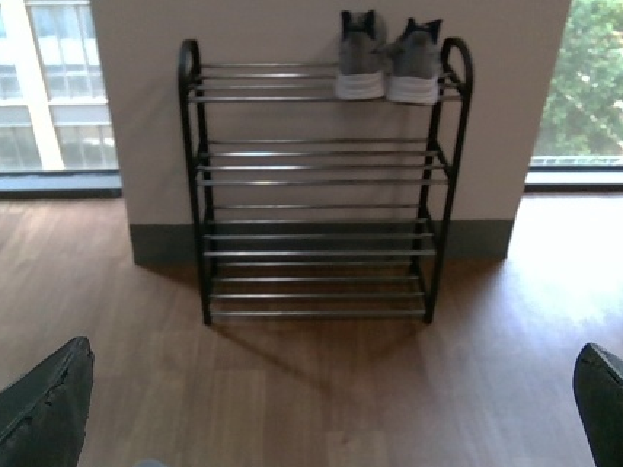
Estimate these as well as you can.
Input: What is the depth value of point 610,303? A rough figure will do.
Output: It's about 124 centimetres away.
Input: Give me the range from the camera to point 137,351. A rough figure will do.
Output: Somewhere near 110 centimetres.
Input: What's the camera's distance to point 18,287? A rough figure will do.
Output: 127 centimetres.
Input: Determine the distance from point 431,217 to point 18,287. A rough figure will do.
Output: Somewhere around 95 centimetres.
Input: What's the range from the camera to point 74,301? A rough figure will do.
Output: 123 centimetres from the camera.
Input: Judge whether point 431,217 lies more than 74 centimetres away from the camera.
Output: yes
